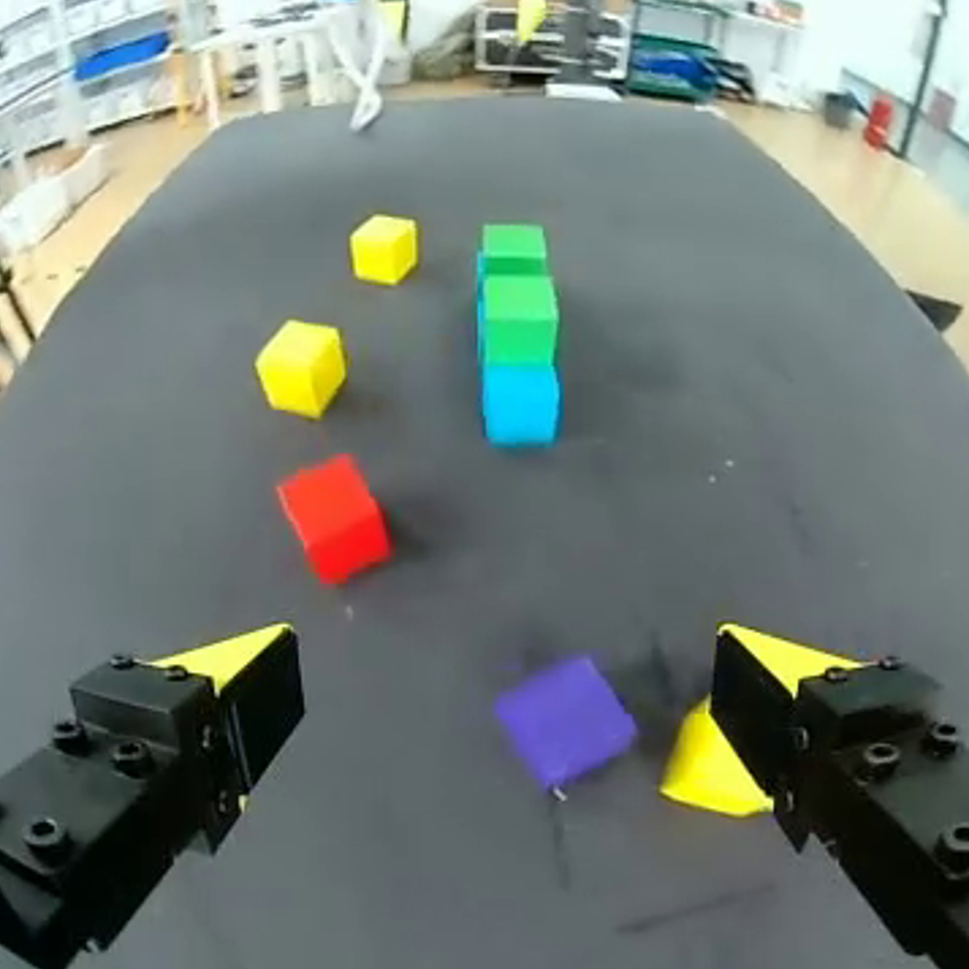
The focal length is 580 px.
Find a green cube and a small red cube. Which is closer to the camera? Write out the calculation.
Green cube: at (519, 332), depth ≈ 23.4 cm
Small red cube: at (332, 508), depth ≈ 19.5 cm
Comparison: 19.5 < 23.4
Closer: small red cube
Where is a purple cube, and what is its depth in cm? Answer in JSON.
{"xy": [568, 723], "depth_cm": 14.9}
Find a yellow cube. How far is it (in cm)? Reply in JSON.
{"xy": [302, 365], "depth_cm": 24.4}
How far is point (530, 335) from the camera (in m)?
0.235
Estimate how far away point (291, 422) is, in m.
0.262
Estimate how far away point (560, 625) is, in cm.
20.1
